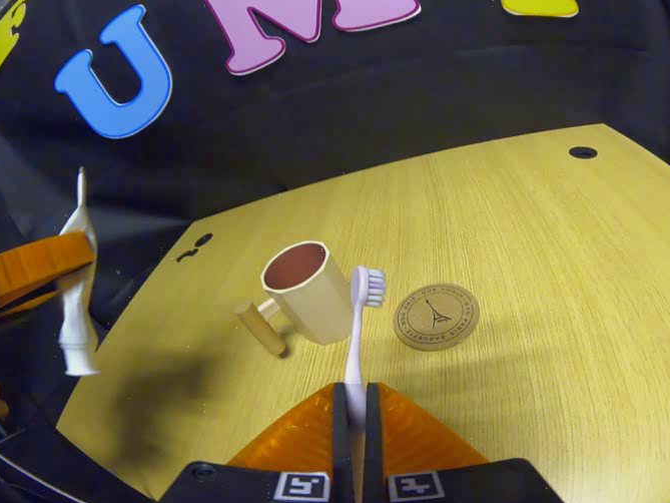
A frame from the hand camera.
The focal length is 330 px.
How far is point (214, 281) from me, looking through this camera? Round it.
0.56 meters
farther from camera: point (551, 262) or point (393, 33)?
Point (393, 33)
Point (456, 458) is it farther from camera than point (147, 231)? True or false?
False
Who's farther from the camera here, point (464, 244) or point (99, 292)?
Point (99, 292)
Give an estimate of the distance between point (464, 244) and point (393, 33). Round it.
0.43 meters
